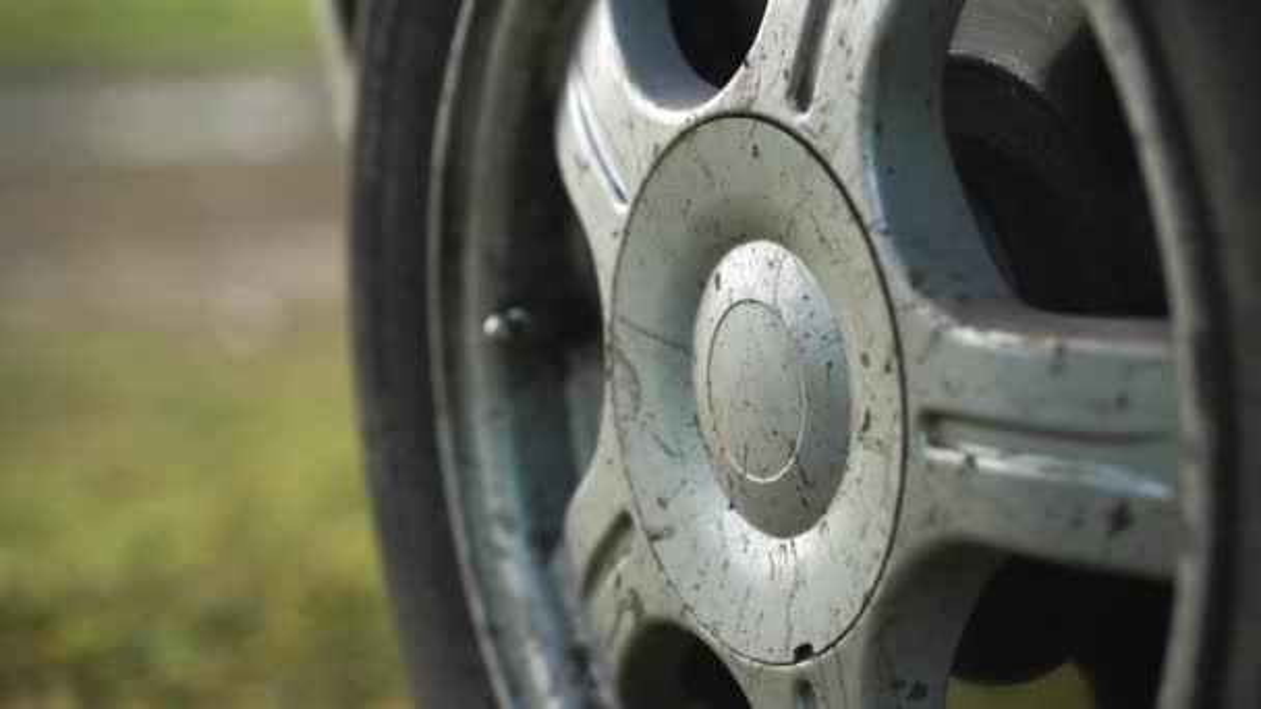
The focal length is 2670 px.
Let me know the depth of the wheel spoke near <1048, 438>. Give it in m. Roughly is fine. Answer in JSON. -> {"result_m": 0.66}
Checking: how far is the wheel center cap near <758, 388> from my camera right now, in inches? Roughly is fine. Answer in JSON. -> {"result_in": 30}
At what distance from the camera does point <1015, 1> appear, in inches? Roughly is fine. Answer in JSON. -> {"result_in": 31}
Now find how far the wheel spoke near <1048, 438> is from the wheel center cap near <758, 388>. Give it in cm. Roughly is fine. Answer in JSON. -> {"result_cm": 13}
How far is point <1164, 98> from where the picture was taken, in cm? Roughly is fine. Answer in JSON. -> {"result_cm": 62}
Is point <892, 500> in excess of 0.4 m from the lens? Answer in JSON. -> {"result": true}
